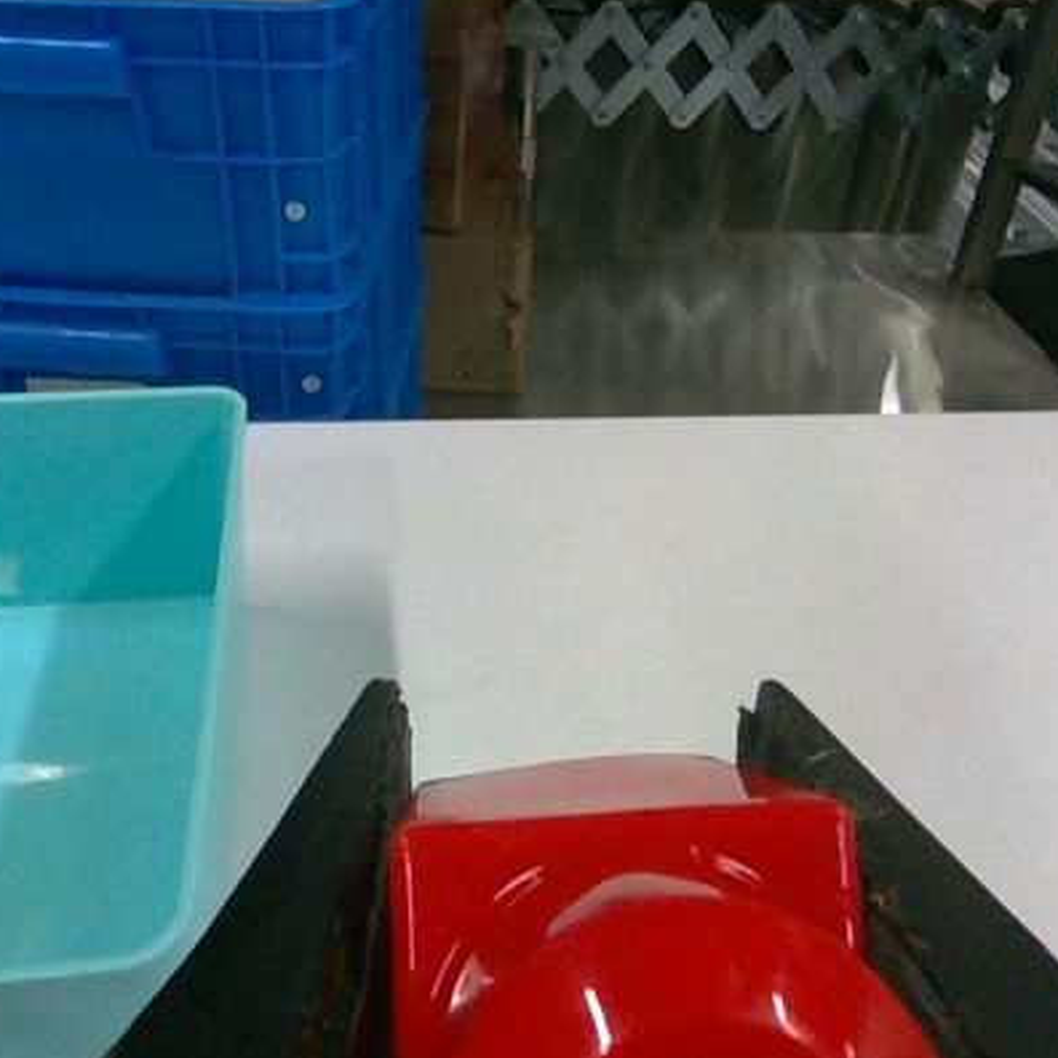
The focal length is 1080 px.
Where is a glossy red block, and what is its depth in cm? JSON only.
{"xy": [621, 915], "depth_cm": 6.2}
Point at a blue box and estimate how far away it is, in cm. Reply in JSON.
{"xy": [97, 142], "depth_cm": 55.6}
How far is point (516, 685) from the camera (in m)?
0.432
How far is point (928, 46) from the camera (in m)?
1.426
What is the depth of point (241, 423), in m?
0.393
